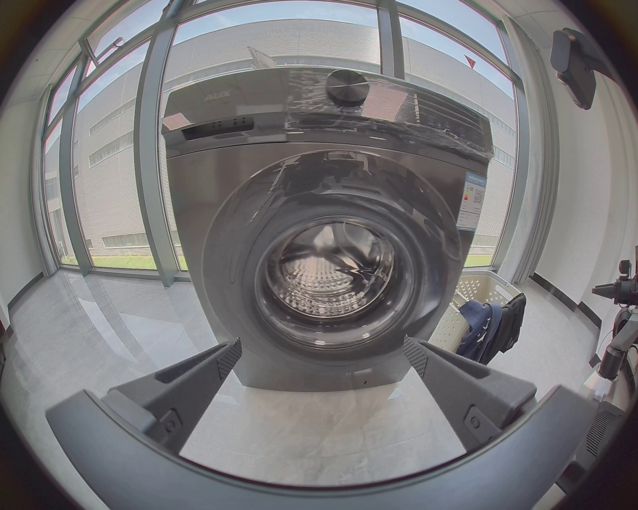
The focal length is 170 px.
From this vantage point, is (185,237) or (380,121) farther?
(185,237)

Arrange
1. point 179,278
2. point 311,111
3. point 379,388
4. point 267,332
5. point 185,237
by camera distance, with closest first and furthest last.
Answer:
1. point 311,111
2. point 185,237
3. point 267,332
4. point 379,388
5. point 179,278

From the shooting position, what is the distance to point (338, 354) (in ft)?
1.335

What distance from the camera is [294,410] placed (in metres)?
0.452

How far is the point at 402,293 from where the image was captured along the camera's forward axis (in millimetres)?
344

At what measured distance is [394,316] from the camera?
358 millimetres

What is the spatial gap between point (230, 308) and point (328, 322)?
0.251 meters

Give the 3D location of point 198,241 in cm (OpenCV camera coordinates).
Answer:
(-21.4, -2.4, 27.0)

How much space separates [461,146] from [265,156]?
311mm

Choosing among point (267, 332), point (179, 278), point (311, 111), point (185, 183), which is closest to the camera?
point (311, 111)

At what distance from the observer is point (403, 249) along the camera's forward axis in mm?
297

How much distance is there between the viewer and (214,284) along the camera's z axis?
269 millimetres

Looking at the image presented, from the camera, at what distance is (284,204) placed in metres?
0.238

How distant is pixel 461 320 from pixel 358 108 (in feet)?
2.170

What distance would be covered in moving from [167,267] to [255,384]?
1065 millimetres

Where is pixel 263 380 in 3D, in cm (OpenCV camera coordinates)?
(-17.9, 40.7, 47.0)

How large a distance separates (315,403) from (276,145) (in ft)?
2.351

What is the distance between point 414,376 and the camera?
0.551 meters

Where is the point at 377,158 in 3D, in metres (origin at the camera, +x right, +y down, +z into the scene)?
(0.086, -0.139, 0.222)

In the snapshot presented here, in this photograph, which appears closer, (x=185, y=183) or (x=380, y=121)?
(x=380, y=121)

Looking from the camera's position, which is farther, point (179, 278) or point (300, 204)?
point (179, 278)

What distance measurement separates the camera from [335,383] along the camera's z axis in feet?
1.586

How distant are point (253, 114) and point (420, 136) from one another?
24.0 cm
